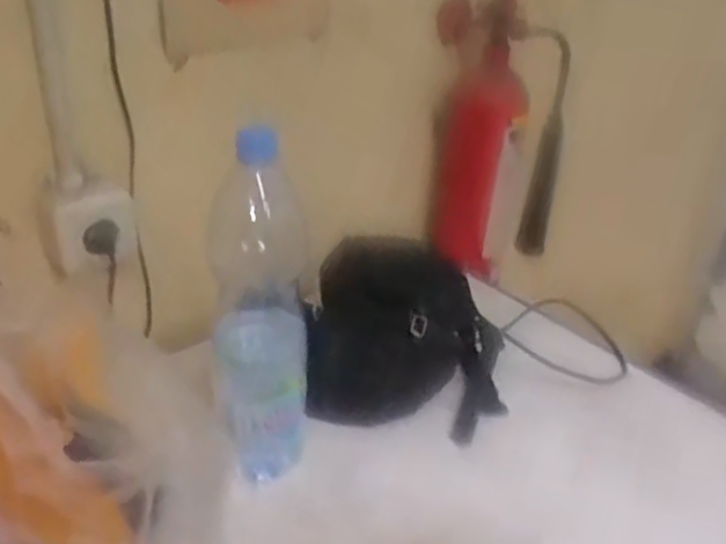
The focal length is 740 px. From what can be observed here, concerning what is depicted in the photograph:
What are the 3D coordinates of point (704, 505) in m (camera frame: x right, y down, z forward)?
(0.336, 0.230, 0.721)

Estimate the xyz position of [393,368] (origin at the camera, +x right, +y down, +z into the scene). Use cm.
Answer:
(3.3, 10.5, 79.8)

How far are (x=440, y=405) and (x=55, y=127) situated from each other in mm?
462

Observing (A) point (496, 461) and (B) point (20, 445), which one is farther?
(A) point (496, 461)

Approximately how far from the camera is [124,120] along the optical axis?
2.365 ft

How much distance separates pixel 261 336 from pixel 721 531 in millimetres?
484

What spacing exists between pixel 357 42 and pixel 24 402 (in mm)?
667

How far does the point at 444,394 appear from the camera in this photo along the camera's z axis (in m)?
0.772

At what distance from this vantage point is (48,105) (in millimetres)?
679

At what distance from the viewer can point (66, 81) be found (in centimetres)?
67.2

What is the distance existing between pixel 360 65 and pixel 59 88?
1.514 ft

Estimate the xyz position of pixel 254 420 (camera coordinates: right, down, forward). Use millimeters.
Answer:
(-93, 127, 630)

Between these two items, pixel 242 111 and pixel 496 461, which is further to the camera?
pixel 242 111

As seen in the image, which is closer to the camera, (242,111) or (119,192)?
(119,192)

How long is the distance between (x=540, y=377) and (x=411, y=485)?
0.182 metres

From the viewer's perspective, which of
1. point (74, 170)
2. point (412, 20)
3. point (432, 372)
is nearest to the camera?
point (74, 170)

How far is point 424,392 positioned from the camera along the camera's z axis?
0.799 metres

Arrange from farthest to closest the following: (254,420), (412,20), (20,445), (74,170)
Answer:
(412,20) > (74,170) > (254,420) > (20,445)

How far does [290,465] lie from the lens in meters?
0.684

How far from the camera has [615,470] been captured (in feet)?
2.423

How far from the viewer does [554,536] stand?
0.712m

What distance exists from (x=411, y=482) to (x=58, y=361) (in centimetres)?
35.6

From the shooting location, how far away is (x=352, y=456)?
72.4cm
